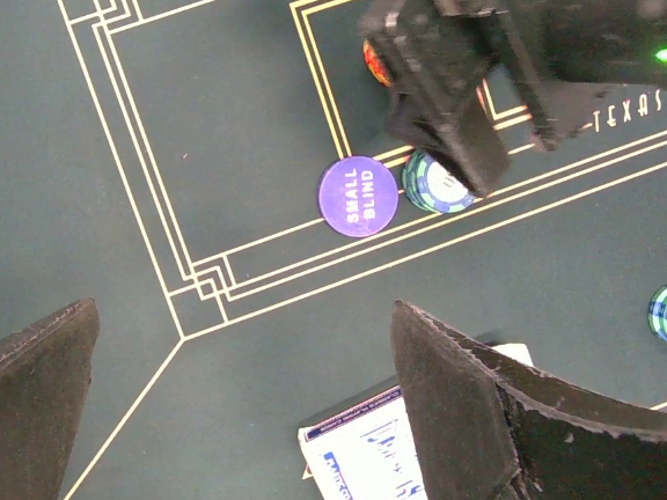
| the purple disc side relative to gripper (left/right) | right |
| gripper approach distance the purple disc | 13 cm |
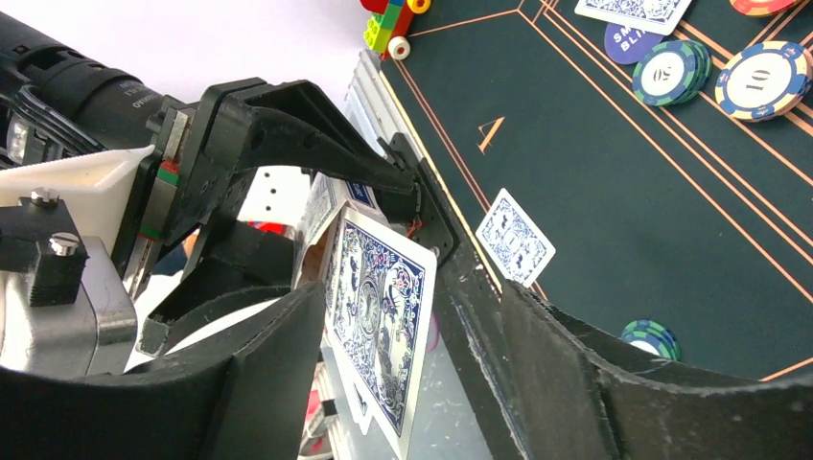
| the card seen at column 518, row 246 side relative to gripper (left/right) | right |
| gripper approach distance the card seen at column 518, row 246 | 18 cm |
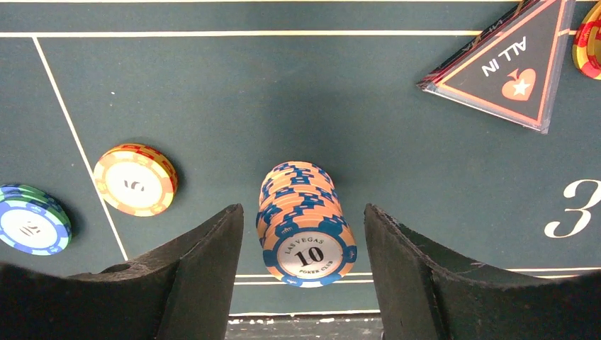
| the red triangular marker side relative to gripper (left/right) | right |
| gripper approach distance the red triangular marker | 4 cm |
